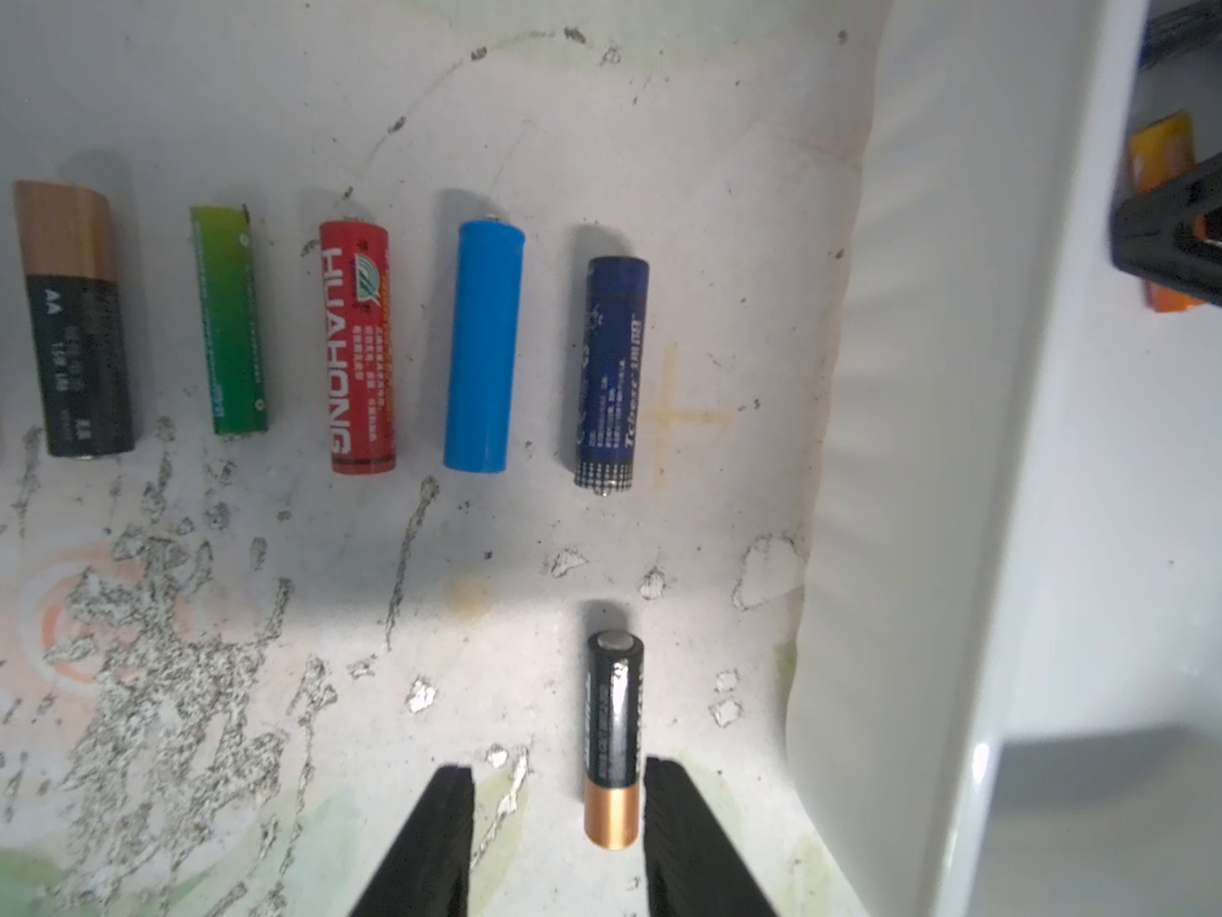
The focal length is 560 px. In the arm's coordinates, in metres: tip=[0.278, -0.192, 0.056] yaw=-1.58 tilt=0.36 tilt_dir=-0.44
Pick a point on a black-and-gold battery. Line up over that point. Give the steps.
Black-and-gold battery: at (611, 645)
Going straight down, the gripper lands at: (532, 639)
Error right in the image ~ 0.018 m
Error up in the image ~ 0.001 m
Image right, in the arm's axes = (cos(yaw), sin(yaw)) = (cos(-1.58), sin(-1.58)) = (-0.009, -1.000)
Image up, in the arm's axes = (-sin(yaw), cos(yaw)) = (1.000, -0.009)
Move = error right * image right + error up * image up = 0.018 * (-0.009, -1.000) + 0.001 * (1.000, -0.009) = (0.001, -0.018) m
Goal = tip + move = (0.278, -0.192) + (0.001, -0.018) = (0.279, -0.210) m
Distance to move = sqrt(0.001**2 + (-0.018)**2) = 0.018 m
Already lined up (within 0.02 m)? 0.018 < 0.02, so yes
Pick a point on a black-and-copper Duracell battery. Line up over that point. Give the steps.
Black-and-copper Duracell battery: at (64, 215)
Going straight down, the gripper lands at: (532, 639)
Error right in the image ~ -0.087 m
Error up in the image ~ 0.089 m
Image right, in the arm's axes = (cos(yaw), sin(yaw)) = (cos(-1.58), sin(-1.58)) = (-0.009, -1.000)
Image up, in the arm's axes = (-sin(yaw), cos(yaw)) = (1.000, -0.009)
Move = error right * image right + error up * image up = -0.087 * (-0.009, -1.000) + 0.089 * (1.000, -0.009) = (0.090, 0.086) m
Goal = tip + move = (0.278, -0.192) + (0.090, 0.086) = (0.368, -0.106) m
Distance to move = sqrt(0.090**2 + 0.086**2) = 0.124 m
Already lined up (within 0.02 m)? 0.124 >= 0.02, so no
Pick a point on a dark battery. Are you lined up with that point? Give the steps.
Dark battery: at (615, 273)
Going straight down, the gripper lands at: (532, 639)
Error right in the image ~ 0.017 m
Error up in the image ~ 0.081 m
Image right, in the arm's axes = (cos(yaw), sin(yaw)) = (cos(-1.58), sin(-1.58)) = (-0.009, -1.000)
Image up, in the arm's axes = (-sin(yaw), cos(yaw)) = (1.000, -0.009)
Move = error right * image right + error up * image up = 0.017 * (-0.009, -1.000) + 0.081 * (1.000, -0.009) = (0.081, -0.018) m
Goal = tip + move = (0.278, -0.192) + (0.081, -0.018) = (0.359, -0.210) m
Distance to move = sqrt(0.081**2 + (-0.018)**2) = 0.083 m
Lined up (within 0.02 m)? 0.083 >= 0.02, so no
